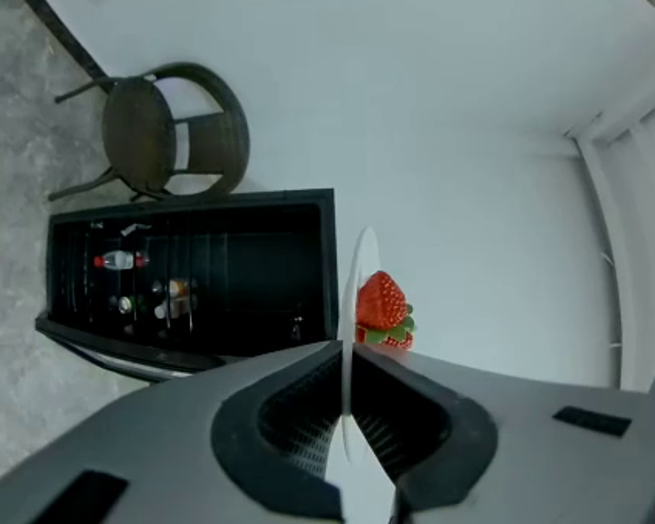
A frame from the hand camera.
> Locate a strawberry and estimate the distance from the camera (centimetres).
(382, 306), 13 centimeters
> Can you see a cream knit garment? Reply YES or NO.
NO
